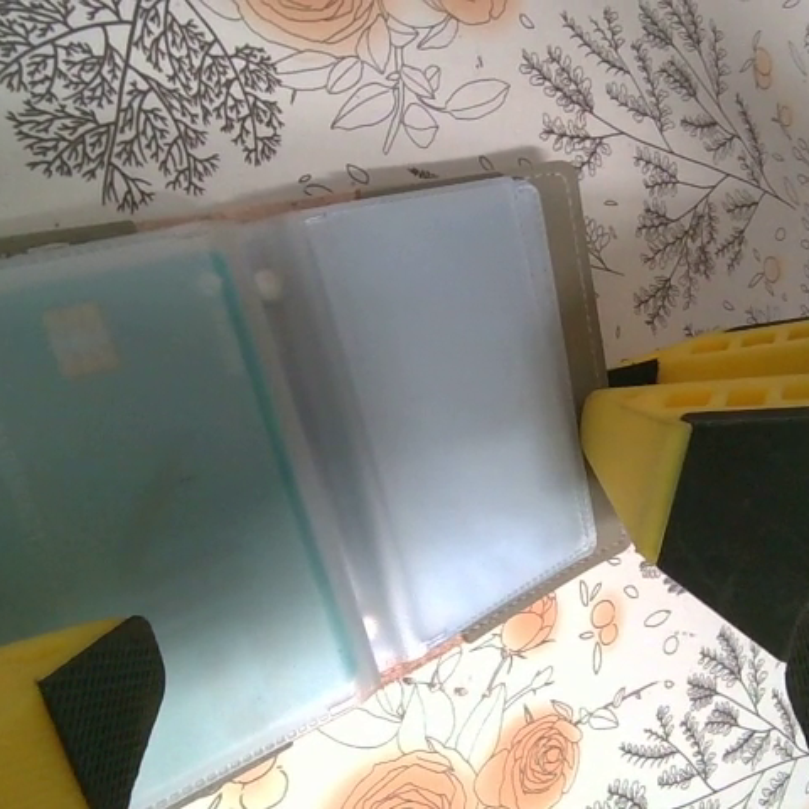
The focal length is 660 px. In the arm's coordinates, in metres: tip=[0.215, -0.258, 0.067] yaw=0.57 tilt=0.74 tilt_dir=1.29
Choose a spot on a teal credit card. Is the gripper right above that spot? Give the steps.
Teal credit card: pixel (105, 476)
Where the gripper would land: (347, 582)
Error right in the image ≈ -0.042 m
Error up in the image ≈ 0.023 m
Image right, in the arm's axes = (cos(yaw), sin(yaw)) = (cos(0.57), sin(0.57)) = (0.842, 0.540)
Image up, in the arm's axes = (-sin(yaw), cos(yaw)) = (-0.540, 0.842)
Move = error right · image right + error up · image up = -0.042 · (0.842, 0.540) + 0.023 · (-0.540, 0.842) = (-0.048, -0.003) m
Goal = tip + move = (0.215, -0.258) + (-0.048, -0.003) = (0.167, -0.261) m
Length of the move = √((-0.048)² + (-0.003)²) = 0.048 m
Lined up (within 0.02 m)? 0.048 ≥ 0.02, so no
